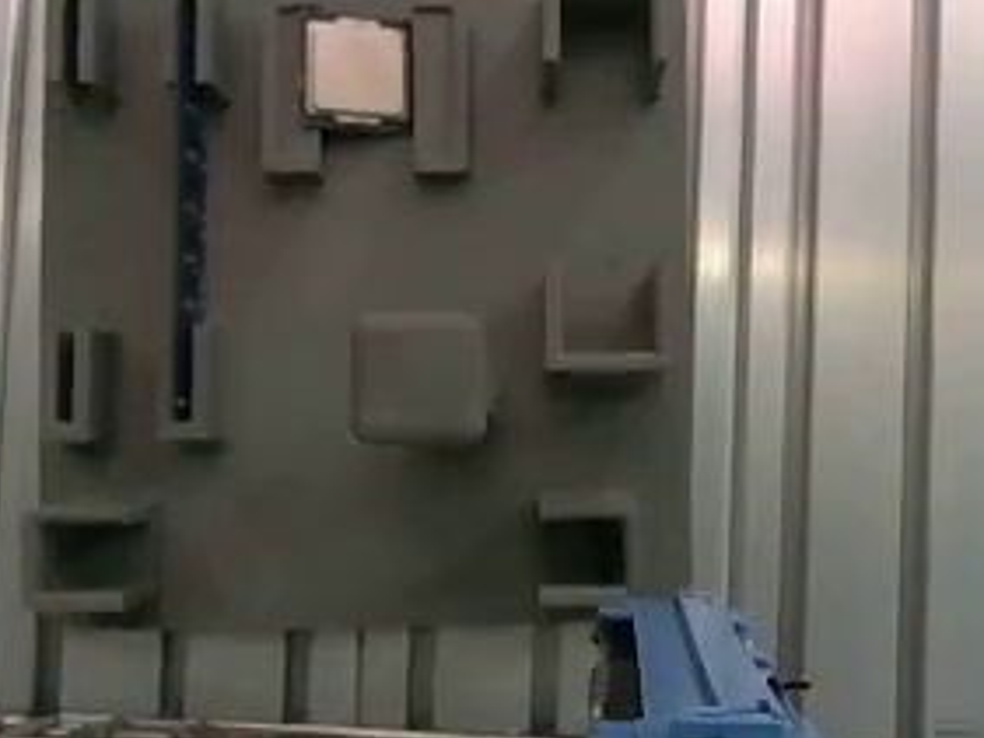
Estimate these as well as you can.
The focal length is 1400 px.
Input: How far should the jaws open to grab the small square chip at pixel (351, 64) (cm)?
Output: 3.1 centimetres.
Input: distance camera the small square chip at pixel (351, 64)
[cm]
Output: 44.0 centimetres.
